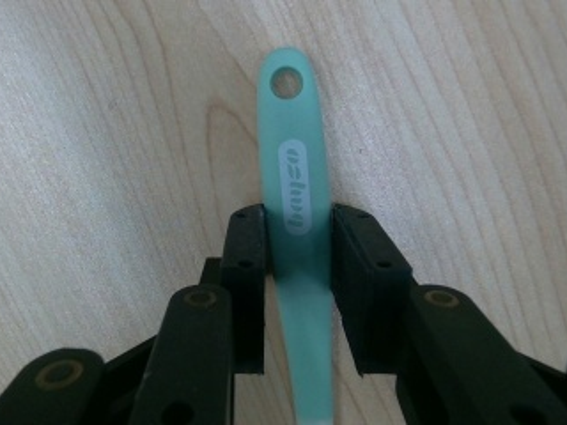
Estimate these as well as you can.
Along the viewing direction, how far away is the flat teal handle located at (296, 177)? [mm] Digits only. 99
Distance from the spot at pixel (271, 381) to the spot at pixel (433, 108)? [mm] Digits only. 93
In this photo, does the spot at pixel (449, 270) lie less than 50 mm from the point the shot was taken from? no
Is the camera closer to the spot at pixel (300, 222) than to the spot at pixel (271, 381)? yes
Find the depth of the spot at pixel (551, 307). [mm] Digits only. 116
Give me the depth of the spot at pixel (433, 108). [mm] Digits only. 104
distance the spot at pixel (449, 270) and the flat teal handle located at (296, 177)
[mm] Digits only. 53
